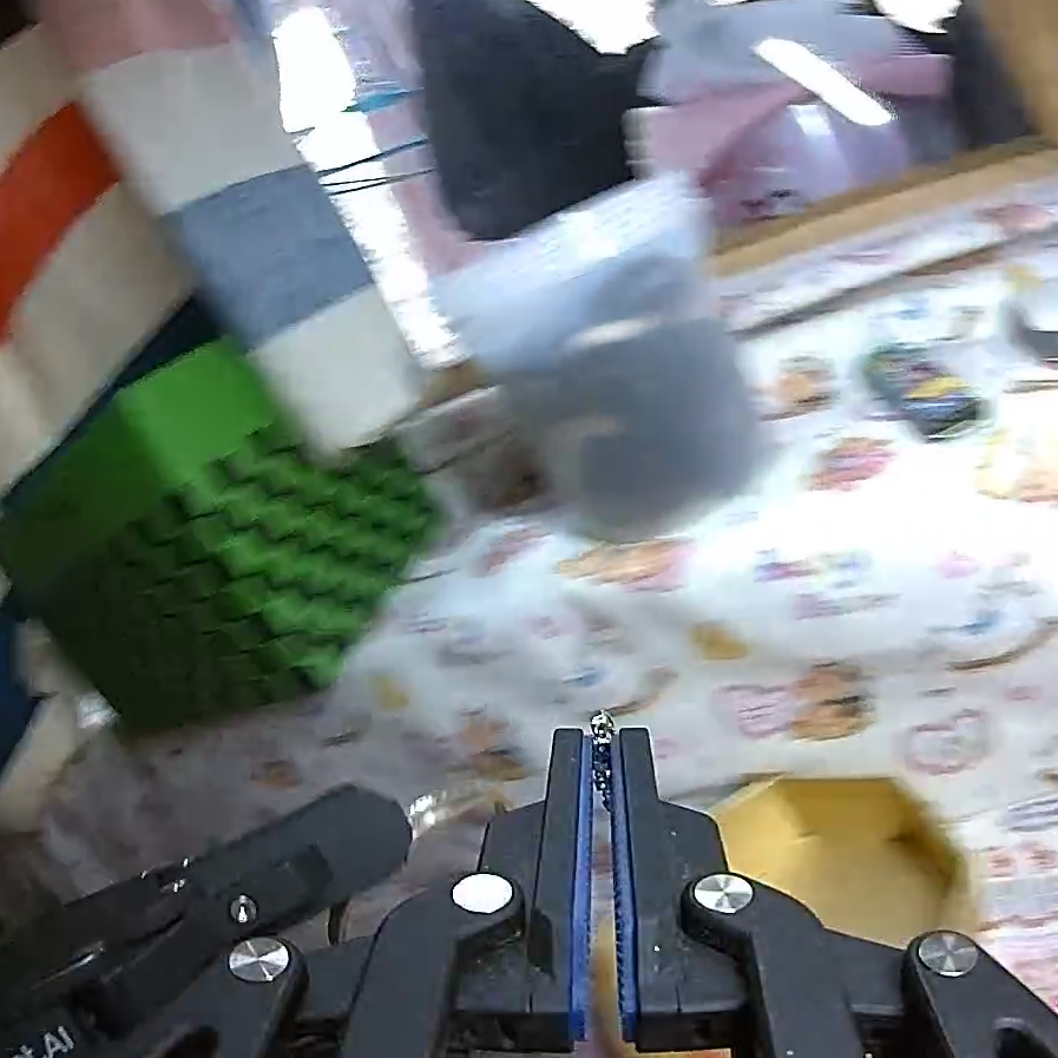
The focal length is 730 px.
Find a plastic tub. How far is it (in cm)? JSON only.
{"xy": [600, 339], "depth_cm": 20.8}
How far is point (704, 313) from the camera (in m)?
0.217
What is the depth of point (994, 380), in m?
0.202
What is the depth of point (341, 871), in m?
0.131
